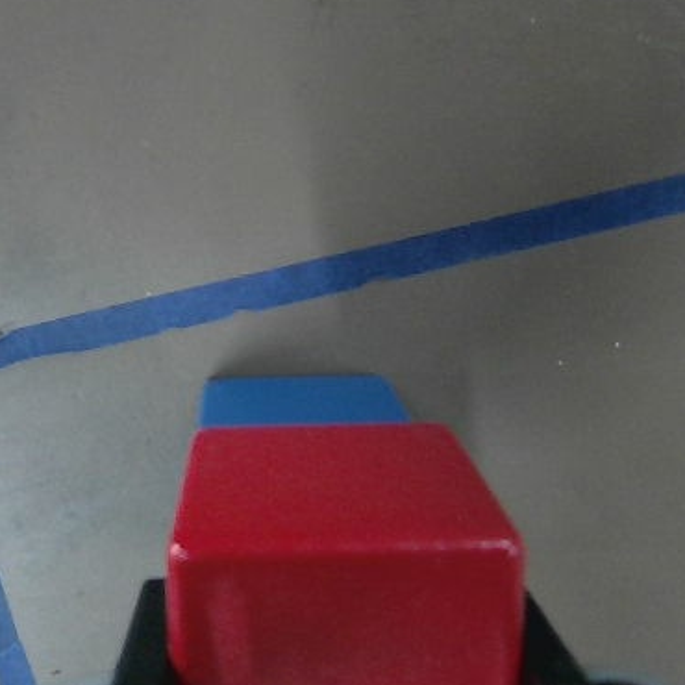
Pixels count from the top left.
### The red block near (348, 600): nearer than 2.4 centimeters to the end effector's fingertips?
no

